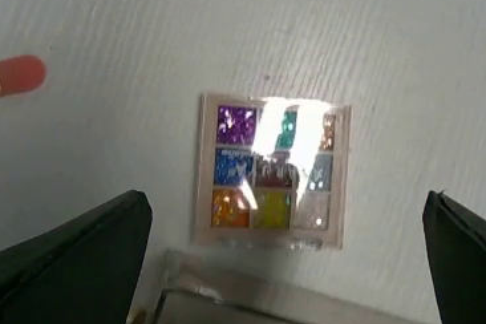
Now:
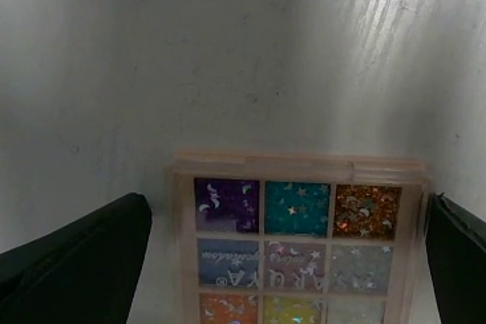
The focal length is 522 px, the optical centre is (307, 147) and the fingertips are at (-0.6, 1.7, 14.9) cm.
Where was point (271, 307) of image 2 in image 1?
[258, 202]
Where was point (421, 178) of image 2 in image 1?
[347, 112]
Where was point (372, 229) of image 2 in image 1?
[320, 144]
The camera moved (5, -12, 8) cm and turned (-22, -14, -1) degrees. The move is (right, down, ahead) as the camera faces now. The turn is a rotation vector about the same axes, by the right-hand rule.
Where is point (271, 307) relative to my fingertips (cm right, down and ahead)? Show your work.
Match in image 1: (258, 202)
Lens distortion: small
Without the rotation = (258, 202) rotated by (22, 14, 1) degrees = (389, -4)
Parallax in y = -4 − 307 = -311 px
Pixels from centre = -4 − 147 = -151 px
Depth = (focal length × move down − pixels from centre × move ahead) / parallax = (522 × (-12) − (-151) × 8) / (-311) = (-6264 − (-1208)) / (-311) = -5056 / (-311) = 16.3 cm
Right of the camera = (x − centre x) × depth / focal length = (271 − 307) × 16.3 / 522 = -1.1 cm
Down from the camera = (y − centre y) × depth / focal length = (307 − 147) × 16.3 / 522 = 5.0 cm
Offset = (right, down, depth) − fingertips = (-1.1, 5.0, 16.3) − (-0.6, 1.7, 14.9) = (-0.5, 3.3, 1.4) cm
Between the fingers? no
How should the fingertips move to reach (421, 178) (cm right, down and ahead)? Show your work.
Match in image 1: (347, 112)
Lens distortion: small
Without the rotation = (347, 112) rotated by (22, 14, 1) degrees = (497, -113)
Parallax in y = -113 − 178 = -291 px
Pixels from centre = -113 − 147 = -260 px
Depth = (focal length × move down − pixels from centre × move ahead) / parallax = (522 × (-12) − (-260) × 8) / (-291) = (-6264 − (-2080)) / (-291) = -4184 / (-291) = 14.4 cm
Right of the camera = (x − centre x) × depth / focal length = (421 − 307) × 14.4 / 522 = 3.1 cm
Down from the camera = (y − centre y) × depth / focal length = (178 − 147) × 14.4 / 522 = 0.9 cm
Offset = (right, down, depth) − fingertips = (3.1, 0.9, 14.4) − (-0.6, 1.7, 14.9) = (3.7, -0.8, -0.5) cm
Between the fingers? maybe
